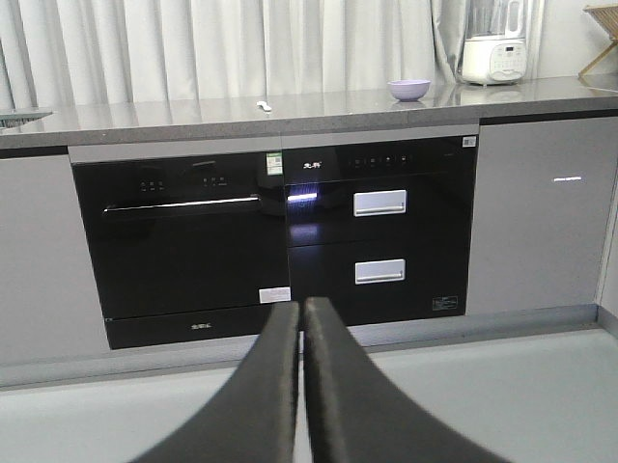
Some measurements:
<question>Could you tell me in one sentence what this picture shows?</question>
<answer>It shows a kitchen counter with grey cabinets and glossy black built-in panels below, and a few items on top, including a pale purple bowl and a white appliance.</answer>
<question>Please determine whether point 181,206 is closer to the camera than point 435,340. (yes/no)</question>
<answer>yes</answer>
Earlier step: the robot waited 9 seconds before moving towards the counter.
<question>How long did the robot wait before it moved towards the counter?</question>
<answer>It waited 9 seconds.</answer>
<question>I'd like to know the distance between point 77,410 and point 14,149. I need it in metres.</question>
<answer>0.76 meters</answer>
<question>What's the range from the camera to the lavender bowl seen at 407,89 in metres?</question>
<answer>1.57 meters</answer>
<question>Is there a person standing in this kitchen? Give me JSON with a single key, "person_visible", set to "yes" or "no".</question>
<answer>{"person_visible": "no"}</answer>
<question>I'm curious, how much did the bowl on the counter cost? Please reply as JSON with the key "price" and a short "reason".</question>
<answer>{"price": null, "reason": "The photo doesn't show what the bowl cost, so I can't tell."}</answer>
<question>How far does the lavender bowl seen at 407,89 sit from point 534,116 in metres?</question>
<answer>0.38 meters</answer>
